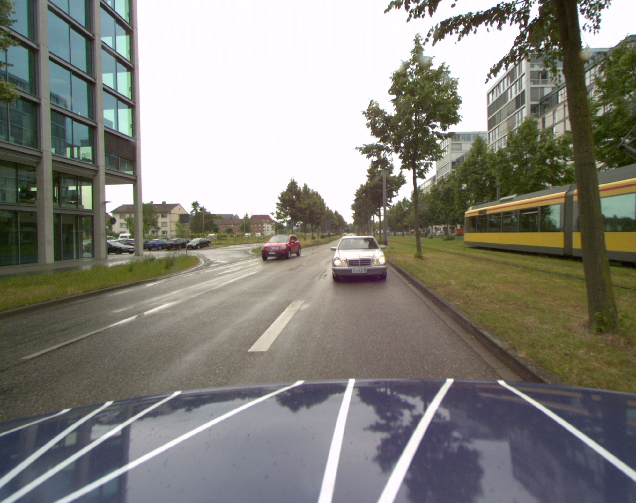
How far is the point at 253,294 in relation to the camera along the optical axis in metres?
8.68

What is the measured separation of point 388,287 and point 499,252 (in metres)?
12.8

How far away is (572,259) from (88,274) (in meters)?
23.1

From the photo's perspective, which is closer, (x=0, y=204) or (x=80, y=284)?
(x=80, y=284)

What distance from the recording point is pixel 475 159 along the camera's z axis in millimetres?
28807

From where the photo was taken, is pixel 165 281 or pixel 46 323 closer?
pixel 46 323

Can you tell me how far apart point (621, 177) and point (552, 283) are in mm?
5210

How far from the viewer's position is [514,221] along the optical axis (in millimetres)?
14692

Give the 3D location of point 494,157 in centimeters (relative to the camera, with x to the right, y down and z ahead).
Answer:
(1444, -758, 2161)

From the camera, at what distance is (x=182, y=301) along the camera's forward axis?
27.1 feet

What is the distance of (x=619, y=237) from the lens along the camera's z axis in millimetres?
8478

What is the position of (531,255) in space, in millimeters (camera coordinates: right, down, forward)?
(12029, 232, 14901)

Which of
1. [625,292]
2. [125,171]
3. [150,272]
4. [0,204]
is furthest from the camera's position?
[125,171]

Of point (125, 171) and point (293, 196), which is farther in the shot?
point (293, 196)

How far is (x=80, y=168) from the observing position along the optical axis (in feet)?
77.9

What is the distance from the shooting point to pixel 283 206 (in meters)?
42.5

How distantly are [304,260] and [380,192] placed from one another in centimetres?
1495

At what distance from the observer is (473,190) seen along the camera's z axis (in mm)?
32752

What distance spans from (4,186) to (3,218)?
232cm

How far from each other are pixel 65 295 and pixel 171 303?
340 cm

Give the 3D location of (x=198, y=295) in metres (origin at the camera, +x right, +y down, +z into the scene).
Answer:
(-3.31, 1.23, 8.92)

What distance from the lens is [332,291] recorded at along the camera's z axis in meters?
8.55

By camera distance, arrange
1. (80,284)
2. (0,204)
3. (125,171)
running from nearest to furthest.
(80,284), (0,204), (125,171)
